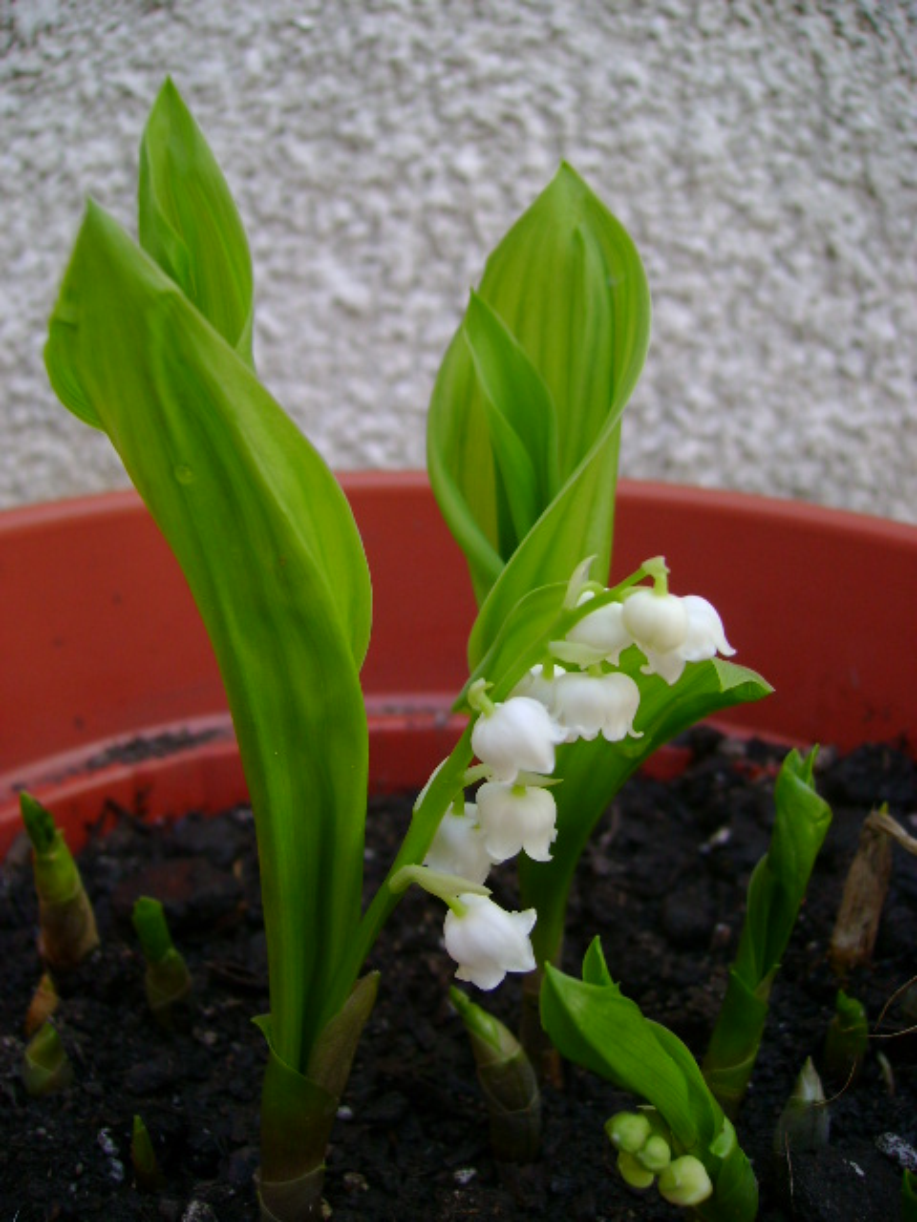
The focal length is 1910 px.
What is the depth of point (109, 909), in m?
0.279
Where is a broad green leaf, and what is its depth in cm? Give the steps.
Location: (245, 585)
Endpoints: (100, 210), (344, 997)
Size in pixels = √((344 - 100)² + (997 - 210)²) = 824 px
Physical size ≈ 7.8 cm
Distance = focal length · physical size / size in pixels = 1910 · 7.8 / 824 = 18.1 cm
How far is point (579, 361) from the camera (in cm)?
23.6
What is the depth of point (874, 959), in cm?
26.3
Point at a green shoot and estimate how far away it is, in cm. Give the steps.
Location: (768, 927)
Endpoints: (726, 1114), (814, 751)
Size in pixels = √((814 - 726)² + (1114 - 751)²) = 374 px
Physical size ≈ 4.2 cm
Distance = focal length · physical size / size in pixels = 1910 · 4.2 / 374 = 21.4 cm
